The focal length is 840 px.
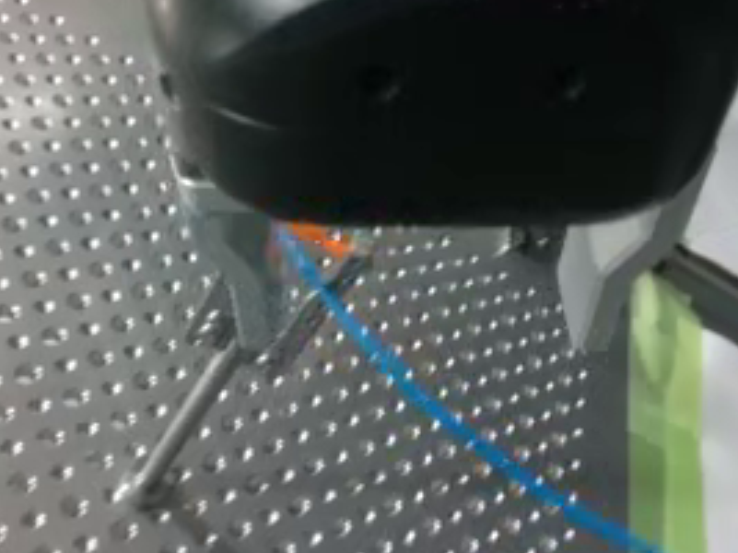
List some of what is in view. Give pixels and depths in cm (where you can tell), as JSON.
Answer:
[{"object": "thin upright post", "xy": [183, 429], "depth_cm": 28.3}, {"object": "blue cable", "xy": [432, 410]}]

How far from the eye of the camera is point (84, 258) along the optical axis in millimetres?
367

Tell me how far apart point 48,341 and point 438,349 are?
18.9 cm

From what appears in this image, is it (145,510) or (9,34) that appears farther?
(9,34)

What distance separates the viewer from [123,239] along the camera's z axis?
385 millimetres

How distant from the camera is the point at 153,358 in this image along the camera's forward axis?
35.4 centimetres

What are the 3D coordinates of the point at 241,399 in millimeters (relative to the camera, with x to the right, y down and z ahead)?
(-55, 53, 362)

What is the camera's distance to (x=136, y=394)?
34.2 centimetres

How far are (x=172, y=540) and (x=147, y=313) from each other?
0.100 m

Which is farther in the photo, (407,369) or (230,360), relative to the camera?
(407,369)

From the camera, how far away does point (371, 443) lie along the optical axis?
38.0cm

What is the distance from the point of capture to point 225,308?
23.4 cm

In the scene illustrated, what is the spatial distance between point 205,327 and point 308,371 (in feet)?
0.493

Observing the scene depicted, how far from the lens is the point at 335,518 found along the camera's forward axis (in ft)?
1.150

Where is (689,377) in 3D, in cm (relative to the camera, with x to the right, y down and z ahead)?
(19.3, 6.1, 50.9)

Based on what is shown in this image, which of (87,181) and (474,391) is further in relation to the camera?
(474,391)

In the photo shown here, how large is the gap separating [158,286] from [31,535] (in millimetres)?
122

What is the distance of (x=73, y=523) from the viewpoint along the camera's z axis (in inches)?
11.89
